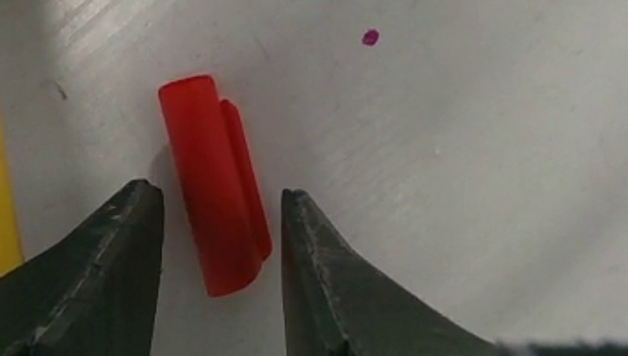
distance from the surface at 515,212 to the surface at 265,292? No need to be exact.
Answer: 5 cm
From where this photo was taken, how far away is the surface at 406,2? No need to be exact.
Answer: 15 cm
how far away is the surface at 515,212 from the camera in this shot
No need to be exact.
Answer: 17 cm
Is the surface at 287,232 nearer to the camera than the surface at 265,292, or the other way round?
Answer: The surface at 287,232
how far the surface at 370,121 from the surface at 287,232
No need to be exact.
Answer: 4 cm
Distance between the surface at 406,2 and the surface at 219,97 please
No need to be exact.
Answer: 4 cm
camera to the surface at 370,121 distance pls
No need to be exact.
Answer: 16 cm
